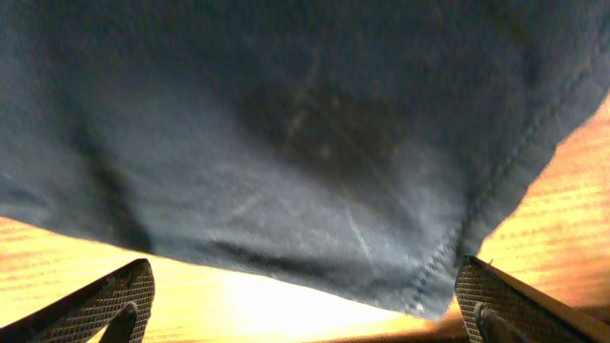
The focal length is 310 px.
From the wrist cam's point of view, where is the navy cloth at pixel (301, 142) relative to the gripper's aim, horizontally and vertically? -> 0mm to the right; 43mm up.
How far forward of the tool tip is the navy cloth, along the tool axis? -> 8mm.
